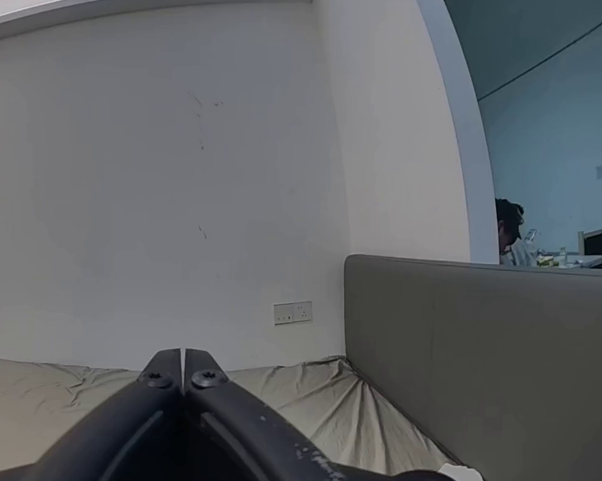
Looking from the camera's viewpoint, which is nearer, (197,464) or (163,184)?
(197,464)

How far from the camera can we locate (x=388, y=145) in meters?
1.219

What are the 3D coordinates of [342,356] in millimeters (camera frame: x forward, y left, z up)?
(1649, -223, -551)

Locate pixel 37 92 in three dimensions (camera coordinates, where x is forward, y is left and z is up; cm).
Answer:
(129.9, 131.8, 76.6)

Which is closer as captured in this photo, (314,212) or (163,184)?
(163,184)

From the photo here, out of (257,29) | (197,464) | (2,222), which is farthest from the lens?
(257,29)

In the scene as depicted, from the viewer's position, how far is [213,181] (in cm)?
151.8

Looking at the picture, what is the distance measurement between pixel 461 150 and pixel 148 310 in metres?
1.362

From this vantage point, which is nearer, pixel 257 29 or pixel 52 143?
pixel 52 143

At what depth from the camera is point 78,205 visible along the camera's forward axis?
4.478ft

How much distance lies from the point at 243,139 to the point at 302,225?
48.3cm

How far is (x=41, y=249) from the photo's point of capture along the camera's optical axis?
4.320ft

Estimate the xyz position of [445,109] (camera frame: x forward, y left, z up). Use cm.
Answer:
(87.5, -41.2, 33.2)

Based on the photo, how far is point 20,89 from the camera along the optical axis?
1273 millimetres

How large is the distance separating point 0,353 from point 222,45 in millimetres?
2000

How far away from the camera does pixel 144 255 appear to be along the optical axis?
1442 millimetres

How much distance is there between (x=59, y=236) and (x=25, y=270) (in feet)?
0.858

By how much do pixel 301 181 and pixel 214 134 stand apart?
1.525ft

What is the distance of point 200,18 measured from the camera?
1.516 m

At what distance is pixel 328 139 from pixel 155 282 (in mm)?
1060

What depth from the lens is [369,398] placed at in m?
1.210

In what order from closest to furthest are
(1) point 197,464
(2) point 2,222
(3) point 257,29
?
(1) point 197,464
(2) point 2,222
(3) point 257,29

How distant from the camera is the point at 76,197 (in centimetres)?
136.2
